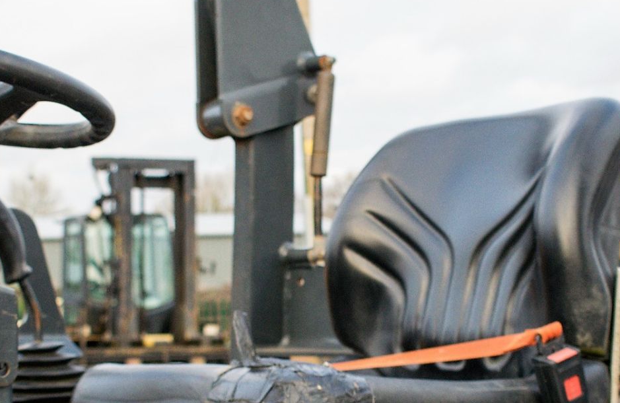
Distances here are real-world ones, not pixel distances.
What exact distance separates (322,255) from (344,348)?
0.21 metres

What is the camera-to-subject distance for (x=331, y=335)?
2.55 meters

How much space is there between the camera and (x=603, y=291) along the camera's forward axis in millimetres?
1971

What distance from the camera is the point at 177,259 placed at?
40.2ft

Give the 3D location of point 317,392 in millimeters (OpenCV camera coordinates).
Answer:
(11, 269, 1614)

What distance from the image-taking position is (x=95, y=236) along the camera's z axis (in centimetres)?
1464

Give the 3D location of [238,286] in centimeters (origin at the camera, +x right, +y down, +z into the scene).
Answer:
(-16, 19, 252)

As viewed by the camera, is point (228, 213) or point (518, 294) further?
point (228, 213)

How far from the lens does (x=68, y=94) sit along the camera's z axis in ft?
4.12

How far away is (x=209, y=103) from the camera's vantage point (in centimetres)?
245

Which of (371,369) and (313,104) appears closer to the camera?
(371,369)

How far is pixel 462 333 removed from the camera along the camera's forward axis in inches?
81.9

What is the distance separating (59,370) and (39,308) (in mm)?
148

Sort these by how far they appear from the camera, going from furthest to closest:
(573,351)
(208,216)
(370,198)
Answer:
(208,216)
(370,198)
(573,351)

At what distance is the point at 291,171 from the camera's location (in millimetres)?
2576

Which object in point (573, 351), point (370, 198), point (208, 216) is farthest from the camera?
point (208, 216)

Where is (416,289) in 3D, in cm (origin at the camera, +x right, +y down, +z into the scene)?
(20, 17, 218)

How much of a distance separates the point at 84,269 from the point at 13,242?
11.9 m

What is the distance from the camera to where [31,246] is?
7.97 ft

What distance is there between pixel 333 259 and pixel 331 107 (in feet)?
1.23

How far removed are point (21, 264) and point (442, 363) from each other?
797 millimetres

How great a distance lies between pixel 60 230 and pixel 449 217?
19.5m
